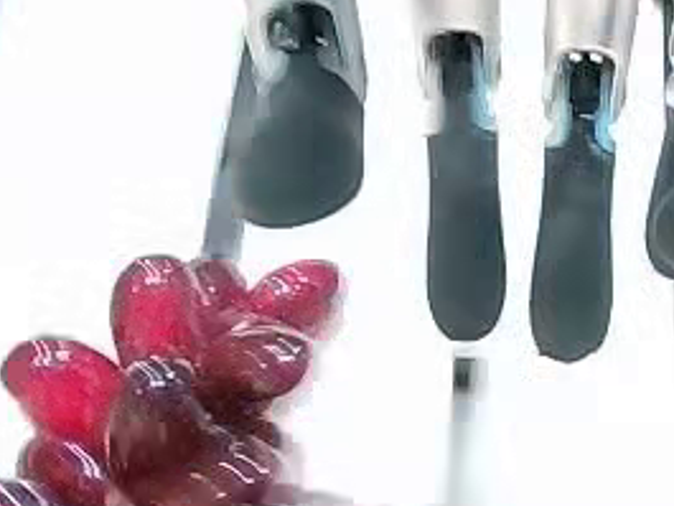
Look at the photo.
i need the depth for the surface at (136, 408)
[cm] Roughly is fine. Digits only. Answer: 19
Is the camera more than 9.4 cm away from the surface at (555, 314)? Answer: yes
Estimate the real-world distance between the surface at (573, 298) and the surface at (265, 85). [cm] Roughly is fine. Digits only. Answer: 7
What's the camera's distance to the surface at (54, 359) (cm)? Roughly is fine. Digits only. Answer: 20
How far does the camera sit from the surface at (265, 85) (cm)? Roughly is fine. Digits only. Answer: 12
